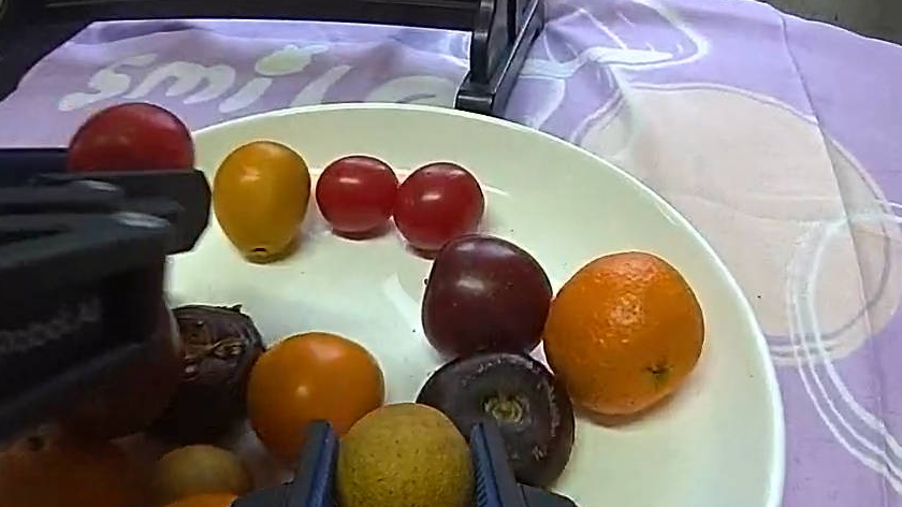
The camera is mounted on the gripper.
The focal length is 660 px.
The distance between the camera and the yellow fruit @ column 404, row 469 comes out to 0.107 meters.
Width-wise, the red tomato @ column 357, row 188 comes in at 0.029 meters.
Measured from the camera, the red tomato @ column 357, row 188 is 0.240 meters away.
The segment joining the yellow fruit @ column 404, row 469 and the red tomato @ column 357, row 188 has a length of 0.148 meters.
